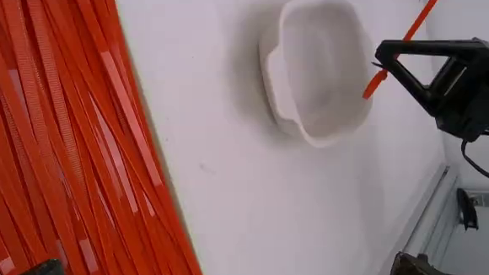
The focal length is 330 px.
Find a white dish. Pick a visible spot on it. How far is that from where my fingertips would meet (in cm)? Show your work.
Where the fingertips would meet: pixel (228, 273), depth ≈ 9.5 cm
White dish: pixel (315, 50), depth ≈ 39.7 cm
Ahead = object depth − fingertip depth = 39.7 − 9.5 = 30.2 cm
Right of the fingertips ≈ 10.7 cm
Down from the fingertips ≈ -16.0 cm
Distance = √(ahead² + right² + down²) = √(30.2² + 10.7² + (-16.0)²) = 35.8 cm
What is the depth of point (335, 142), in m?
0.339
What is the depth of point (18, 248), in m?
0.161
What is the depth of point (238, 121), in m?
0.296
